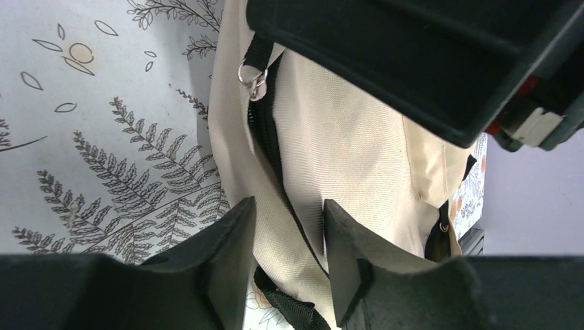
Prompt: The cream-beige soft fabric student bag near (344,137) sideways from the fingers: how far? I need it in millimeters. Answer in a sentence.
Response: In the left-right direction, the cream-beige soft fabric student bag near (344,137) is displaced from the claw by 37 millimeters right.

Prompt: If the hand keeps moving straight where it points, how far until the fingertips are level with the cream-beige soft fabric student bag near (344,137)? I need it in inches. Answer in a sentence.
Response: To be level with the cream-beige soft fabric student bag near (344,137), the gripper must still advance 2.5 inches.

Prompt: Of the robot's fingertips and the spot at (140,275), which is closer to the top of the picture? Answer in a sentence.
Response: The robot's fingertips are nearer the top of the picture than the spot at (140,275).

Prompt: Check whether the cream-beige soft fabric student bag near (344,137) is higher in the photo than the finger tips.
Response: Yes.

